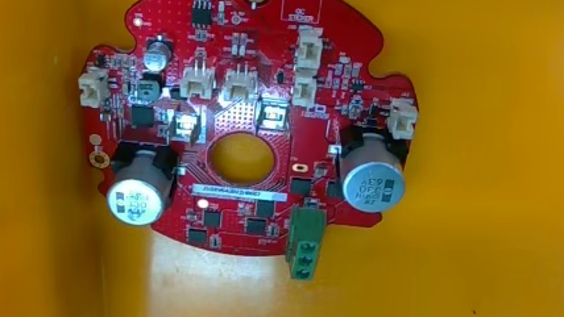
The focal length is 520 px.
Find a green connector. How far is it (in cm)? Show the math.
Position in the image: (305, 233)
Edges: (300, 279), (309, 208)
Span in the image = sqrt((309 - 300)^2 + (279 - 208)^2) = 72 px
Actual span ≈ 2.1 cm
Distance = focal length * actual span / span in the image = 520 * 2.1 / 72 = 15.2 cm
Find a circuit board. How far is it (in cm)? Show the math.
Position in the image: (297, 70)
Edges: (84, 113), (401, 113)
Span in the image = 401 - 84 = 317 px
Actual span ≈ 8.6 cm
Distance = focal length * actual span / span in the image = 520 * 8.6 / 317 = 14.1 cm
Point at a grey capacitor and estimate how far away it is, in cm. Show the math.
Position in the image: (369, 175)
Edges: (366, 136), (377, 211)
Span in the image = sqrt((377 - 366)^2 + (211 - 136)^2) = 76 px
Actual span ≈ 2.0 cm
Distance = focal length * actual span / span in the image = 520 * 2.0 / 76 = 13.7 cm
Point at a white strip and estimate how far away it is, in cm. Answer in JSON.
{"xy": [219, 192], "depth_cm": 15.5}
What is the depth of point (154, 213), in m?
0.14
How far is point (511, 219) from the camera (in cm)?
15.8
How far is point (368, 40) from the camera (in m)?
0.13
